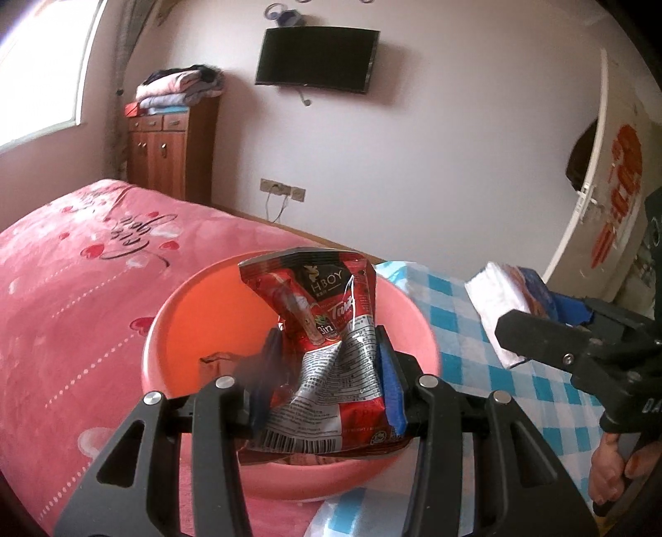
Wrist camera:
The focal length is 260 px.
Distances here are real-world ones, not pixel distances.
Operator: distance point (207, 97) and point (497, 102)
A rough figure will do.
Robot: Between point (207, 97) and point (497, 102), the distance is 180 cm.
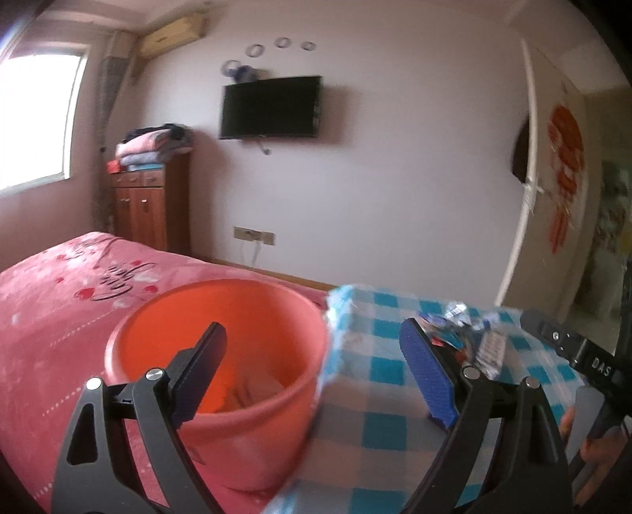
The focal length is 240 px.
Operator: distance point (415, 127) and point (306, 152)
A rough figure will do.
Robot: Between point (415, 127) and point (306, 152), the distance is 71 cm.
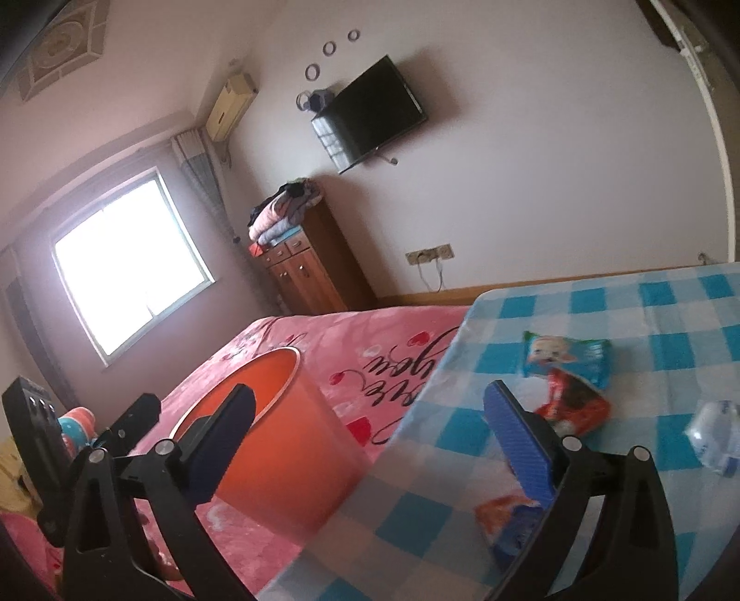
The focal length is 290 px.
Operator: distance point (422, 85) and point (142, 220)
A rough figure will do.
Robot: Between point (422, 85) and point (142, 220), the distance is 262 cm.
